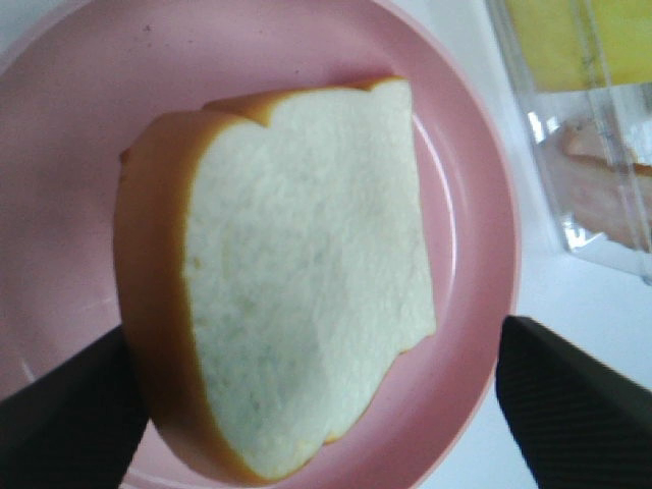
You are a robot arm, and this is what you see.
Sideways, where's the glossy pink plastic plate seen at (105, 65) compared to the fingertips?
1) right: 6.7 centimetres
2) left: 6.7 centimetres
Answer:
2
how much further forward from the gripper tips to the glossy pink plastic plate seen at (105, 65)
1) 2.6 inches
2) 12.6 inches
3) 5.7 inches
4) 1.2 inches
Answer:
1
